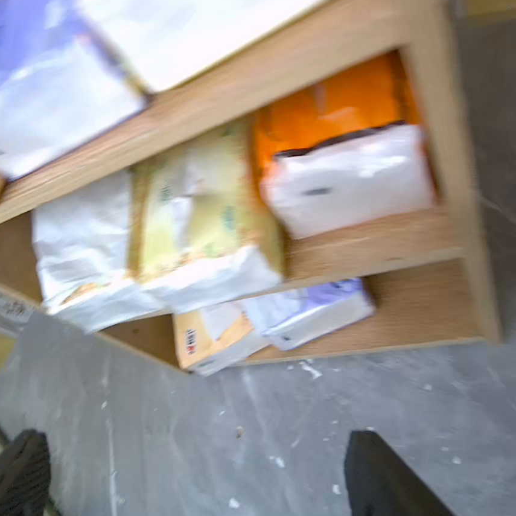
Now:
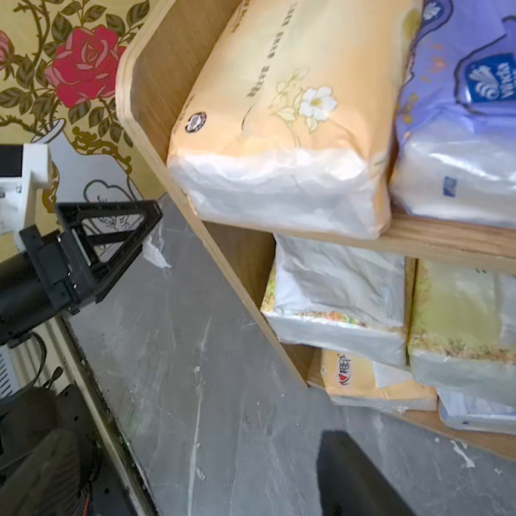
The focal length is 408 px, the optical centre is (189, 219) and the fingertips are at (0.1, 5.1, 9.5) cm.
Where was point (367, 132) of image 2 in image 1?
out of view
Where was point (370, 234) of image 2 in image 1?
out of view
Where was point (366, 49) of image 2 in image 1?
out of view
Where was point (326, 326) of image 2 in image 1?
[92, 300]
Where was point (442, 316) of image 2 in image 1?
[150, 250]
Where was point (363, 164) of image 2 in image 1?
out of view
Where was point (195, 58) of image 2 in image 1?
out of view
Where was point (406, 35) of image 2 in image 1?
out of view
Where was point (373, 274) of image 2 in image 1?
[109, 242]
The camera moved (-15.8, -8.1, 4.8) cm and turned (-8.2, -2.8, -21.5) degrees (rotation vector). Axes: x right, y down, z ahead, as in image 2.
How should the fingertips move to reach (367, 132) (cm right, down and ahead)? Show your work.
In image 1: out of view, so can't triangulate
Depth by eye: about 14.8 cm
Right of the camera: about 6.4 cm
Down from the camera: about -3.0 cm
From the fingertips = (right, down, depth) - fingertips = (6.4, -3.0, 14.8) - (0.1, 5.1, 9.5) = (6.3, -8.1, 5.3) cm
Between the fingers? no
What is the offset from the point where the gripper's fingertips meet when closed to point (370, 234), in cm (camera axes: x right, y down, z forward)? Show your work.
In image 1: out of view, so can't triangulate
Depth by eye: about 17.0 cm
Right of the camera = (x - centre x) * depth / focal length = (370 - 189) * 17.0 / 408 = 7.5 cm
Down from the camera = (y - centre y) * depth / focal length = (234 - 219) * 17.0 / 408 = 0.6 cm
From the fingertips = (right, down, depth) - fingertips = (7.5, 0.6, 17.0) - (0.1, 5.1, 9.5) = (7.4, -4.5, 7.5) cm
Between the fingers? no
